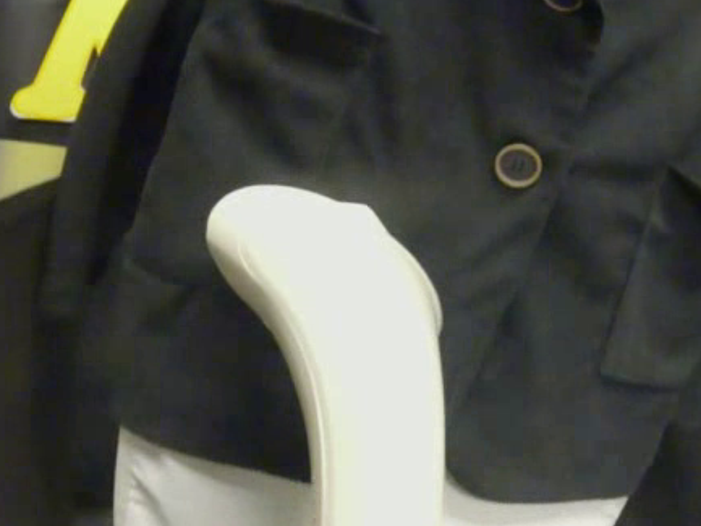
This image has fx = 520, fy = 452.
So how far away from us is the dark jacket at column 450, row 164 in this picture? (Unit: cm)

23.4 centimetres.

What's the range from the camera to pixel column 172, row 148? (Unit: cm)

21.5 centimetres.

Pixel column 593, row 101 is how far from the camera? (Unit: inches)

9.6 inches.

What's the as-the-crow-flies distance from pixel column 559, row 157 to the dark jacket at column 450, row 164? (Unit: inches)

2.2 inches.

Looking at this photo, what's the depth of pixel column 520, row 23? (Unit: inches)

8.9 inches.

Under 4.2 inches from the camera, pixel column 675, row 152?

No.

